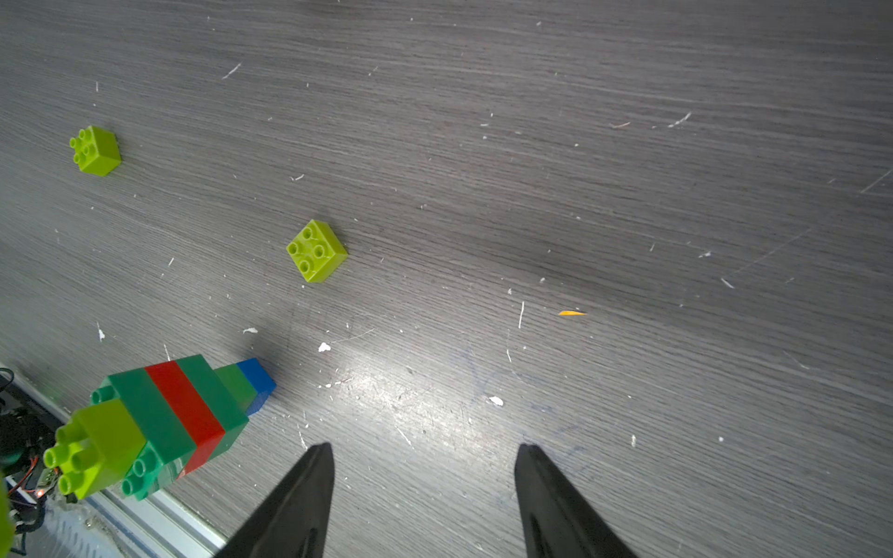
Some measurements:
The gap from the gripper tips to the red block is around 7.6 in.
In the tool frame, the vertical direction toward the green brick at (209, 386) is down.
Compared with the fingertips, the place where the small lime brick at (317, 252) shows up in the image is higher.
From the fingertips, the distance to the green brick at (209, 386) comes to 7.9 in.
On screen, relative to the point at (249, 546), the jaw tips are higher.
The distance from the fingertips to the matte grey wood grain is 8.1 in.
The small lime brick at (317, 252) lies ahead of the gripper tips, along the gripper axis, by 6.1 in.
